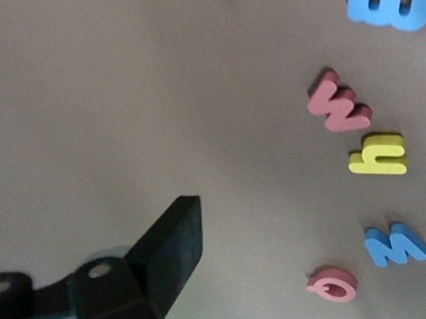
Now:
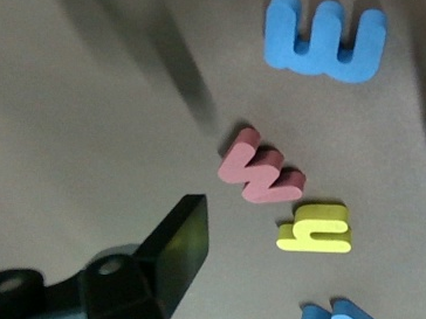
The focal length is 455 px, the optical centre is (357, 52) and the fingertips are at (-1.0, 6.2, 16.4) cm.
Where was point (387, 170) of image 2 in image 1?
out of view
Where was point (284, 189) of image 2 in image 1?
[357, 119]
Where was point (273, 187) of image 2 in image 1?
[348, 117]
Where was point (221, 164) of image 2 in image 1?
[310, 99]
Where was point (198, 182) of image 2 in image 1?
[290, 116]
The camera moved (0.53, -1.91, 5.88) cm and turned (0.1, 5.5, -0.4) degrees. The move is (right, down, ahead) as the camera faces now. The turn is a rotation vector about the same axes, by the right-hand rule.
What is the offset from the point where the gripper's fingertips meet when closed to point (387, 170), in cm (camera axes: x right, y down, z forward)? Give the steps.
In image 1: out of view, so can't triangulate
Depth ≈ 17.8 cm
Right of the camera = (x − centre x) × depth / focal length = (387 − 357) × 17.8 / 455 = 1.2 cm
Down from the camera = (y − centre y) × depth / focal length = (170 − 52) × 17.8 / 455 = 4.6 cm
Offset = (right, down, depth) − fingertips = (1.2, 4.6, 17.8) − (-1.0, 6.2, 16.4) = (2.2, -1.6, 1.4) cm
Between the fingers? no
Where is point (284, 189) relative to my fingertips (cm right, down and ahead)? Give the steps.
In image 1: (357, 119)
Lens distortion: small
Without the rotation = (357, 119) rotated by (-0.1, -5.5, 0.4) degrees = (313, 120)
Disparity in y = 120 − 189 = -69 px
Pixels from centre = 120 − 52 = 68 px
Depth = (focal length × move down − pixels from centre × move ahead) / disparity = (455 × (-1.91) − 68 × 5.88) / (-69) = (-869.05 − 399.84) / (-69) = -1268.89 / (-69) = 18.4 cm
Right of the camera = (x − centre x) × depth / focal length = (284 − 357) × 18.4 / 455 = -3.0 cm
Down from the camera = (y − centre y) × depth / focal length = (189 − 52) × 18.4 / 455 = 5.5 cm
Offset = (right, down, depth) − fingertips = (-3.0, 5.5, 18.4) − (-1.0, 6.2, 16.4) = (-2.0, -0.7, 2.0) cm
Between the fingers? no
